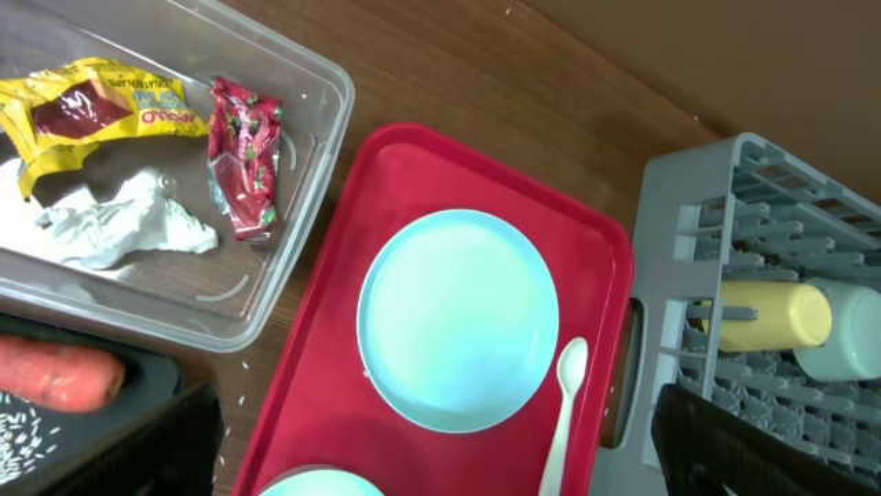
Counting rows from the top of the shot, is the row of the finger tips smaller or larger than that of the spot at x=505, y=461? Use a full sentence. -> The row number is smaller for the finger tips.
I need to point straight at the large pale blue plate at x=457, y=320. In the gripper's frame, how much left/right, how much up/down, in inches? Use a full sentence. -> The alignment correction needed for the large pale blue plate at x=457, y=320 in the end effector's frame is 0.6 in right and 6.2 in down.
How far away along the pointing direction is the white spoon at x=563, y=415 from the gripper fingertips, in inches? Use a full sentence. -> The forward distance from the fingertips along the approach axis to the white spoon at x=563, y=415 is 9.3 in.
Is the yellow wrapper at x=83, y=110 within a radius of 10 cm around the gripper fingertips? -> nope
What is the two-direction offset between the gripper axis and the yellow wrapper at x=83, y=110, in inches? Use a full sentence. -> Aligning the claw with the yellow wrapper at x=83, y=110 in the gripper's own frame takes 8.5 in left and 1.2 in up.
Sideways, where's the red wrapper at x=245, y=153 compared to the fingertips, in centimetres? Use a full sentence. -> The sideways correction needed to align the end effector with the red wrapper at x=245, y=153 is 14.4 cm left.
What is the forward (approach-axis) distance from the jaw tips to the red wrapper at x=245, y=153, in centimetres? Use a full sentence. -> Along the tool axis, the red wrapper at x=245, y=153 sits beyond the tool tip by 25.4 cm.
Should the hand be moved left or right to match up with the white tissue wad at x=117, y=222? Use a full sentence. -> With respect to the fingers, the white tissue wad at x=117, y=222 is located on the left.
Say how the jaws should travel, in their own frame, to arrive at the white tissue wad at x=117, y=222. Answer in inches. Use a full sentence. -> In gripper coordinates, the offset from the fingertips to the white tissue wad at x=117, y=222 is 8.5 in left, 1.6 in down and 7.9 in forward.
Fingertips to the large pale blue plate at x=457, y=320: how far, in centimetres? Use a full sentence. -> The large pale blue plate at x=457, y=320 sits 29.9 cm from the gripper's fingertips.
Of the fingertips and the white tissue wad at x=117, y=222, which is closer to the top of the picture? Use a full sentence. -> The white tissue wad at x=117, y=222 is closer to the top edge than the fingertips.
